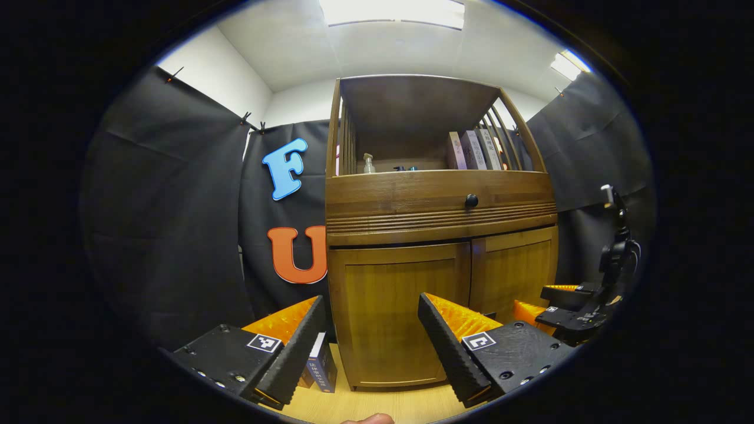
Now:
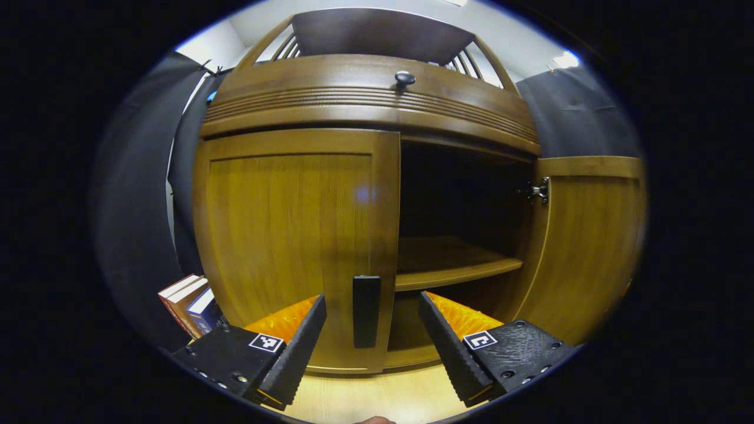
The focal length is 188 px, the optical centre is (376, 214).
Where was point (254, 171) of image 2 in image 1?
[382, 273]
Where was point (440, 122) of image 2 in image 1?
[492, 228]
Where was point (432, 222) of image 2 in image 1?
hidden
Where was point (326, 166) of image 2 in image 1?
[430, 268]
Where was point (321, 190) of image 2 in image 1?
[427, 281]
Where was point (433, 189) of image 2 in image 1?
hidden
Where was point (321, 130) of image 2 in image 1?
[425, 247]
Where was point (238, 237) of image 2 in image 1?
[368, 311]
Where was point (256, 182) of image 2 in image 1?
[384, 279]
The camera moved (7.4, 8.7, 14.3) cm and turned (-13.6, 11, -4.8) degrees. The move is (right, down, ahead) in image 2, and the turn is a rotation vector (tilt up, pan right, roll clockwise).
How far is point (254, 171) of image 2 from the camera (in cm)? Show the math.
In image 1: (382, 273)
Lens distortion: too large to triangulate
Depth ≈ 16.5 cm
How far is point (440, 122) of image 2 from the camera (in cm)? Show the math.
In image 1: (492, 228)
Lens distortion: too large to triangulate
Depth ≈ 18.0 cm
